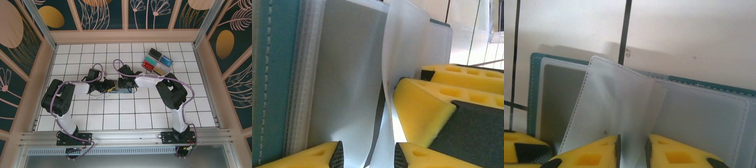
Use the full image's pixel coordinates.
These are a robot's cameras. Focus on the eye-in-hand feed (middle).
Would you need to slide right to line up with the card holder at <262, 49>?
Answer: No
